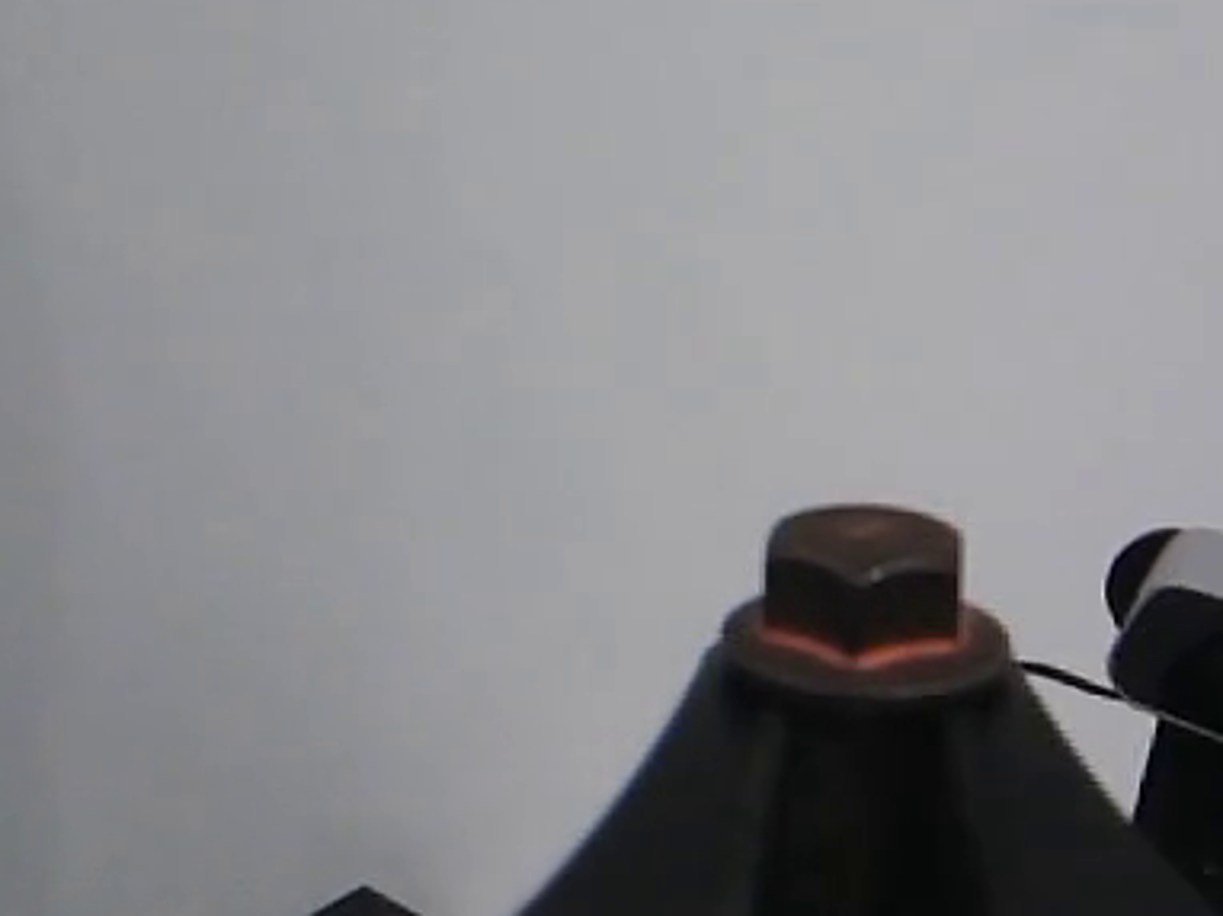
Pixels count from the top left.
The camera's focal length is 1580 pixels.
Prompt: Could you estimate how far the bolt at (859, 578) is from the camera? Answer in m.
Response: 0.10 m

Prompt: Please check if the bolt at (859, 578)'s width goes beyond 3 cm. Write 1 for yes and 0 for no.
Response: 0

